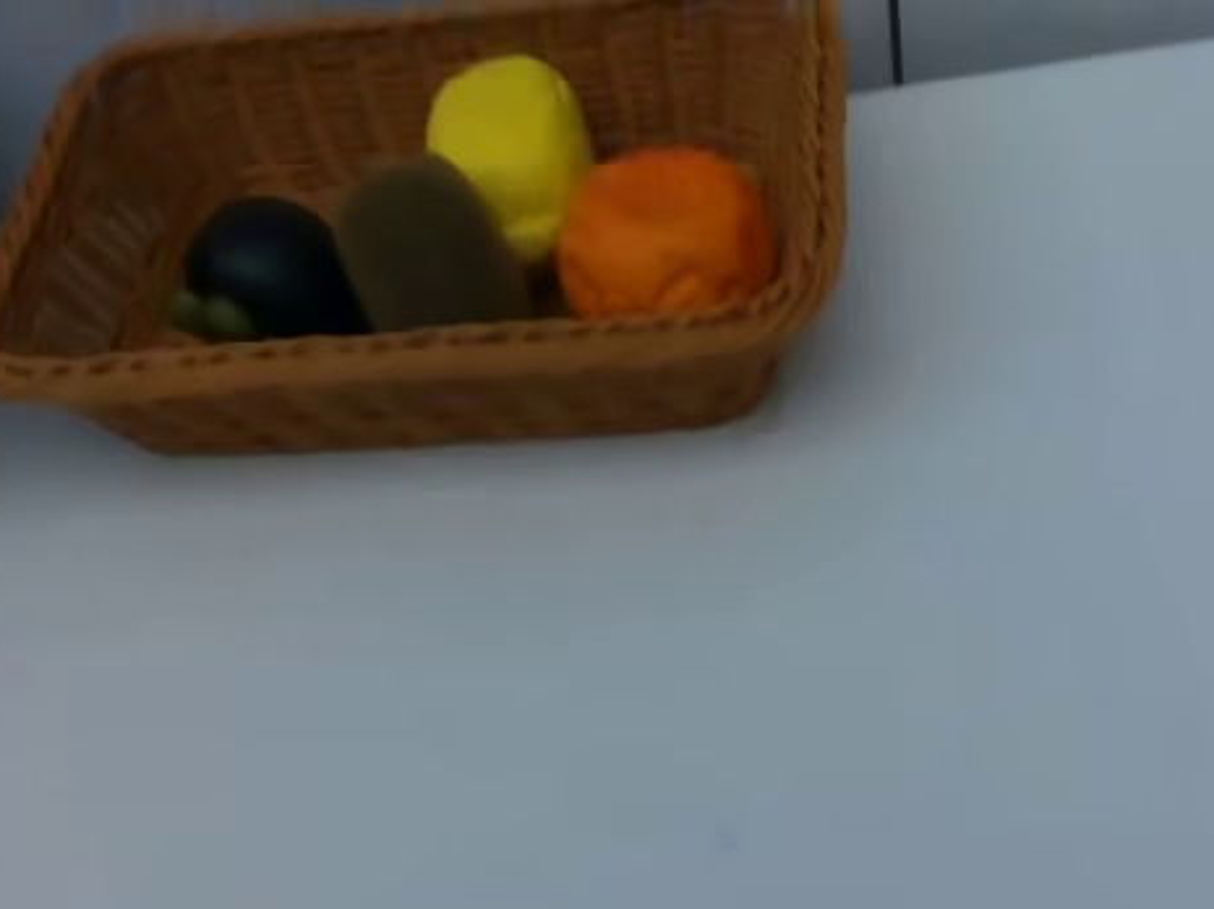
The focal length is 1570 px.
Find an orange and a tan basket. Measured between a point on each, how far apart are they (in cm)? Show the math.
Orange: at (669, 233), depth ≈ 49.9 cm
Tan basket: at (176, 126), depth ≈ 62.1 cm
Difference across the image ≈ 21.0 cm
Depth difference = 62.1 - 49.9 = 12.2 cm
Distance = √(difference across the image² + depth difference²) = √(21.0² + 12.2²) = 24.3 cm
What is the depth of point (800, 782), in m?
0.45
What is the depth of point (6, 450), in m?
0.57
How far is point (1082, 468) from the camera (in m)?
0.50
